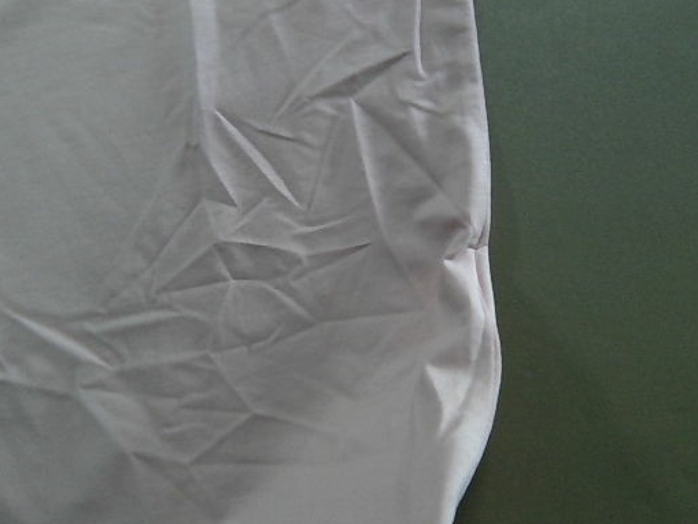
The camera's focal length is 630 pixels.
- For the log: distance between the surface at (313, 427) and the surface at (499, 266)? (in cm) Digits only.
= 9.0
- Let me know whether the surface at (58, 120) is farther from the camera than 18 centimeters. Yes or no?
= yes
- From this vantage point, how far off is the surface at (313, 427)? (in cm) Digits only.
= 23.5
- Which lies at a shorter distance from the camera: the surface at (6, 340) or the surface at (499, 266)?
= surface at (499, 266)
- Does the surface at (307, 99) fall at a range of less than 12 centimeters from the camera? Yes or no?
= no
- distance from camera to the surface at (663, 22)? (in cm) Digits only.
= 22.3
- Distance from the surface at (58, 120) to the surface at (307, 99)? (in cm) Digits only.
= 10.6
